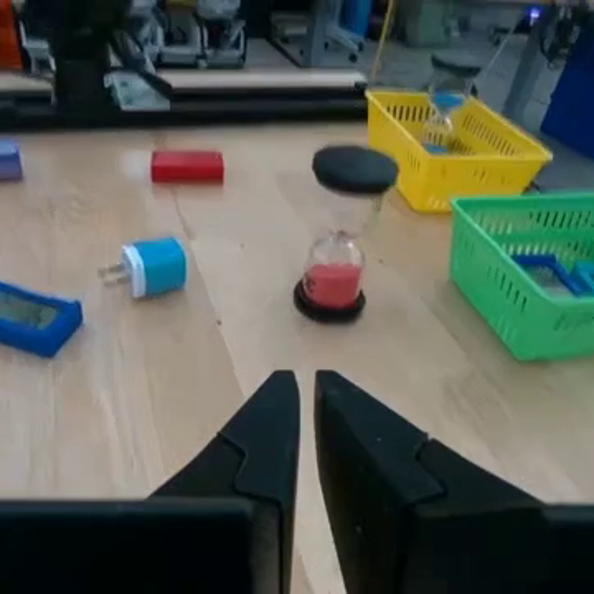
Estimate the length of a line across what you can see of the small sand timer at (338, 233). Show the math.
True span: about 10.6 cm
Endpoints: (316, 321), (360, 147)
Apparent span = sqrt((360 - 316)^2 + (321 - 147)^2) = 179 px
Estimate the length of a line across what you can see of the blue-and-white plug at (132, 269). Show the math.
True span: about 5.4 cm
Endpoints: (99, 274), (184, 263)
Apparent span = sqrt((184 - 99)^2 + (274 - 263)^2) = 86 px
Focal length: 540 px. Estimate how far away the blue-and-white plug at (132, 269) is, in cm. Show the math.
Distance = focal length * true span / apparent span = 540 * 5.4 / 86 = 33.9 cm
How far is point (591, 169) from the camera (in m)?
2.628
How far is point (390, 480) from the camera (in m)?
0.063
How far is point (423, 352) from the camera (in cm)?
31.9
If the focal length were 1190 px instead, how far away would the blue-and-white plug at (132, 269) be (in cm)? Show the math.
Distance = focal length * true span / apparent span = 1190 * 5.4 / 86 = 74.7 cm
